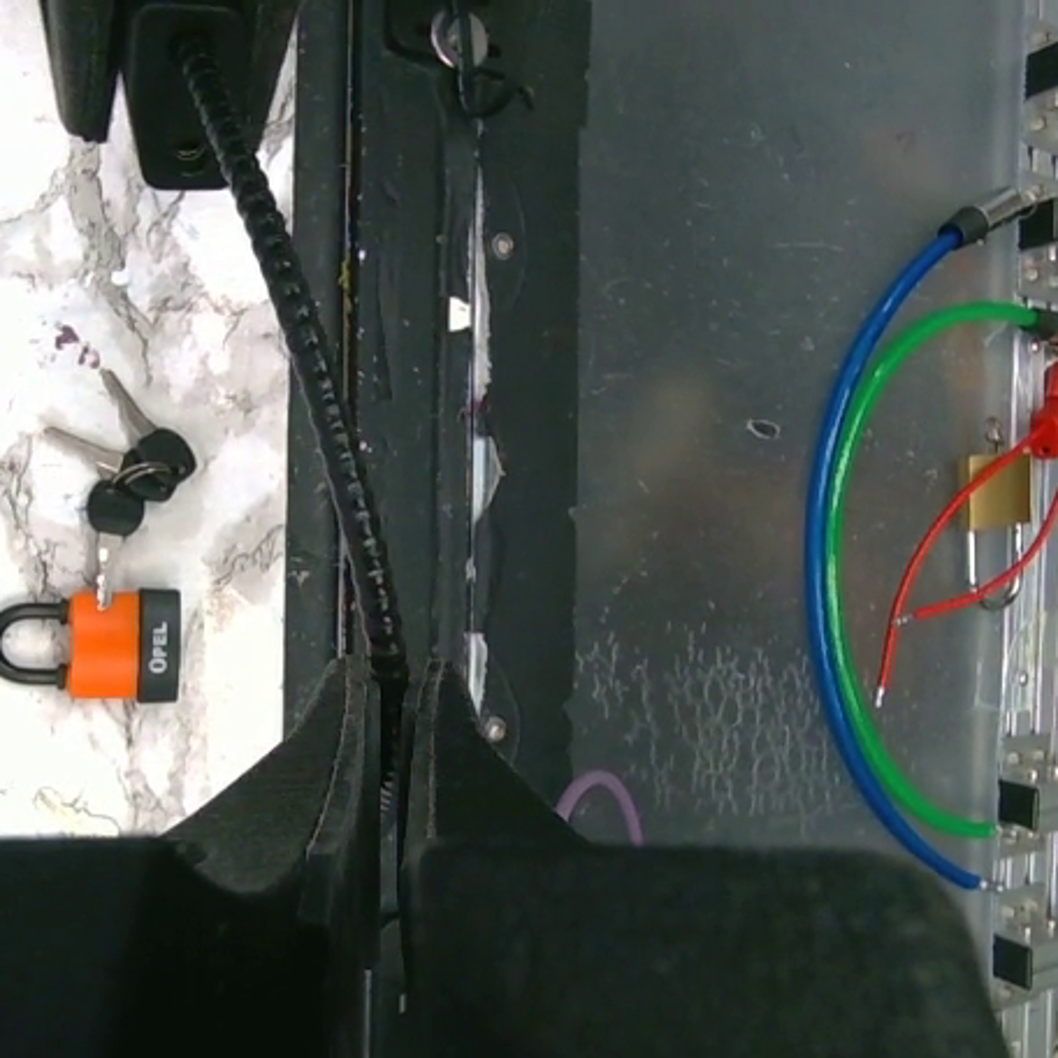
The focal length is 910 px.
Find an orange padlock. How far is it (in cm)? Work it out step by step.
Location: (128, 639)
Edges: (81, 592), (81, 697)
Size in the image = 697 - 592 = 105 px
True size ~ 4.1 cm
Distance = focal length * true size / size in the image = 910 * 4.1 / 105 = 35.5 cm
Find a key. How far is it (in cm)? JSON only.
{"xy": [114, 511], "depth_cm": 36.5}
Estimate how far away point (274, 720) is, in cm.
40.8
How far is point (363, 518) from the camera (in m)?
0.123
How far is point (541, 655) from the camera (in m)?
0.469
